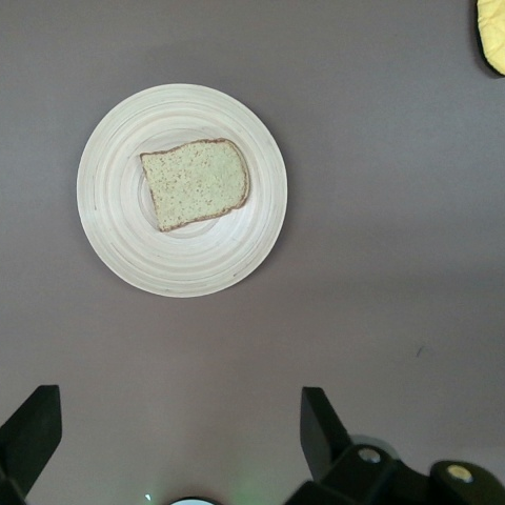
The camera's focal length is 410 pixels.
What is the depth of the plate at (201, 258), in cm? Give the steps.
Actual span ~ 30.1 cm
Edge pixels: (182, 84), (182, 297)
Apparent span = 297 - 84 = 213 px
Depth = focal length * actual span / apparent span = 410 * 30.1 / 213 = 57.9 cm
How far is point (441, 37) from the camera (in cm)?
56.3
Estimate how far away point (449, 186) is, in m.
0.595
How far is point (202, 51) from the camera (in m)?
0.586
